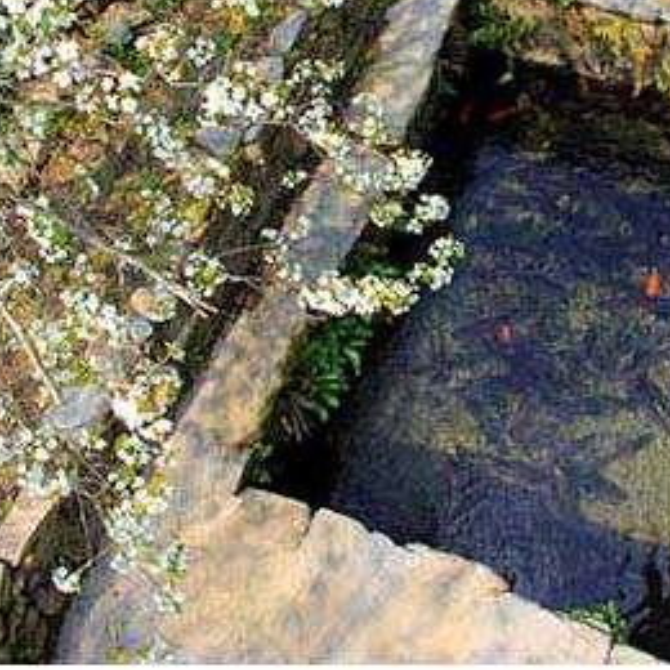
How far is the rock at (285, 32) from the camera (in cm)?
591.0
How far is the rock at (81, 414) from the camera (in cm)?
491.0
